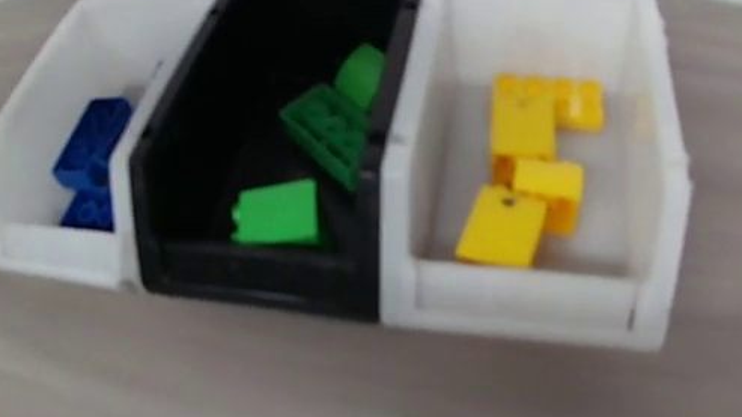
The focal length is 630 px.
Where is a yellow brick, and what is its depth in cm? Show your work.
Pixel: (501, 232)
Endpoints: (468, 219), (537, 241)
Apparent span = √((537 - 468)² + (241 - 219)²) = 72 px
Real span ≈ 3.2 cm
Distance = focal length · real span / apparent span = 630 · 3.2 / 72 = 28.0 cm
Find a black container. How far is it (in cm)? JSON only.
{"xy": [276, 35], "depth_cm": 35.8}
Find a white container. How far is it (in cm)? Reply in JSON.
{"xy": [122, 42], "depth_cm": 38.3}
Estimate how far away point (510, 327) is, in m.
0.254
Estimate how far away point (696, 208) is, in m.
0.304
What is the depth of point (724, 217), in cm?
29.8
